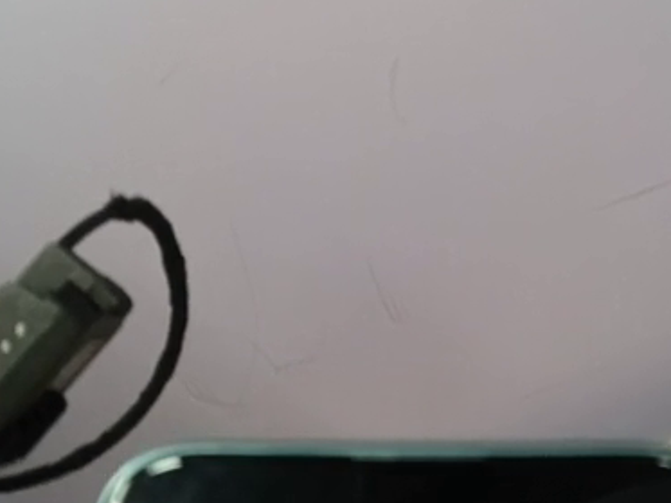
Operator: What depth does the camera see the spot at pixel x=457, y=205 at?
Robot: 598 millimeters
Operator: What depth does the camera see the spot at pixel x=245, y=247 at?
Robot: 575 millimeters
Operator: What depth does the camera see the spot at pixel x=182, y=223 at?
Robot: 561 millimeters
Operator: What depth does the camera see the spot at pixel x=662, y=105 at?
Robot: 607 millimeters
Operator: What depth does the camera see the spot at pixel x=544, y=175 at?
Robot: 604 millimeters
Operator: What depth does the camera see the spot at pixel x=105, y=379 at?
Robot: 584 millimeters
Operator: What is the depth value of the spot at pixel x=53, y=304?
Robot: 200 millimeters
